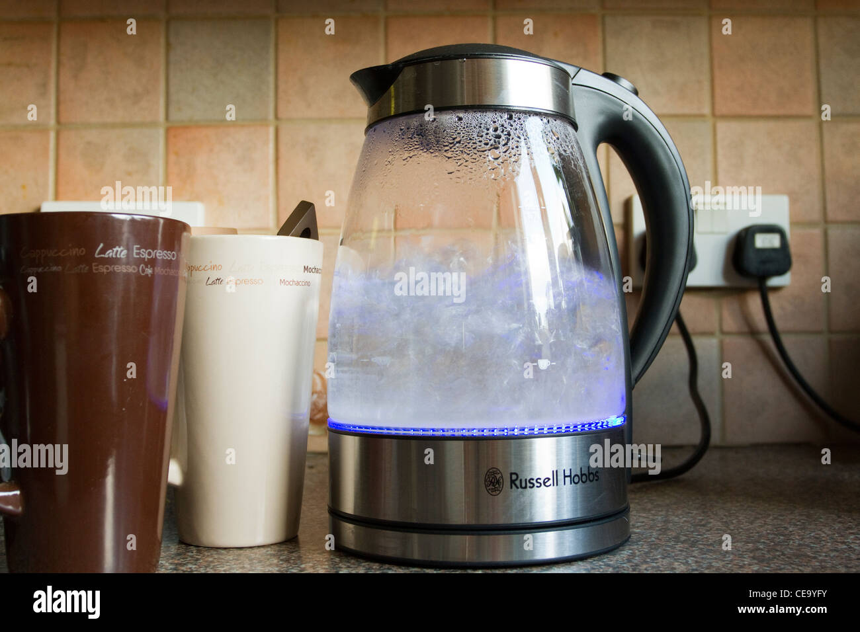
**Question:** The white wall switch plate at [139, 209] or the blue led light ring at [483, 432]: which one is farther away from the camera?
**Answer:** white wall switch plate

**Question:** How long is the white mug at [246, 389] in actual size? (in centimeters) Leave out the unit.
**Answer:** 16.2

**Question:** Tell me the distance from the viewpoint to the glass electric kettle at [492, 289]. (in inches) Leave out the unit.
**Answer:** 22.3

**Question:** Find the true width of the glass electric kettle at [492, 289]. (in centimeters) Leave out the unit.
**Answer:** 17.4

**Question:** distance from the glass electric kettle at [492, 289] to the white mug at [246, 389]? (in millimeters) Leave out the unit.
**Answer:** 137

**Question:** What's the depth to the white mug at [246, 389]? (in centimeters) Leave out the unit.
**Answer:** 58.5

